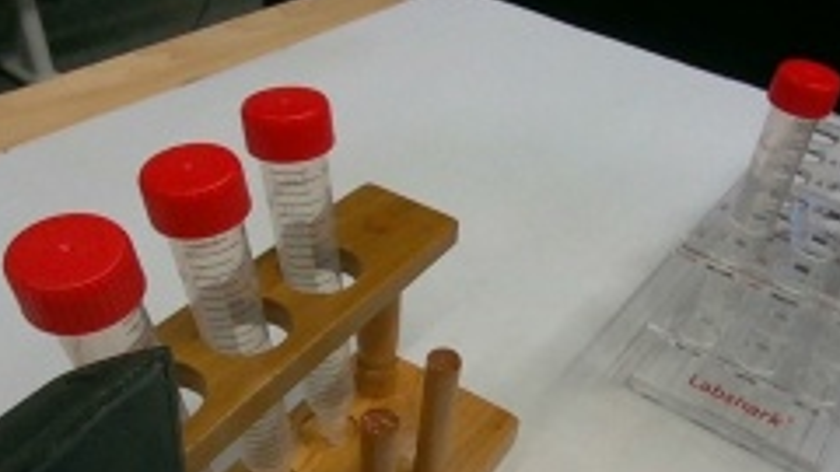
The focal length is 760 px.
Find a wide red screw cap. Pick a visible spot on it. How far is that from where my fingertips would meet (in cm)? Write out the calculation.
Where the fingertips would meet: at (544, 401), depth ≈ 11.4 cm
Wide red screw cap: at (285, 113), depth ≈ 17.3 cm
Ahead = object depth − fingertip depth = 17.3 − 11.4 = 5.9 cm
Right of the fingertips ≈ -5.4 cm
Down from the fingertips ≈ -6.2 cm
Straight-line distance = √(ahead² + right² + down²) = √(5.9² + (-5.4)² + (-6.2)²) = 10.1 cm
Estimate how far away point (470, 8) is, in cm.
60.9
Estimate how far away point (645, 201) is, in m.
0.423
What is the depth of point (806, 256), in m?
0.270
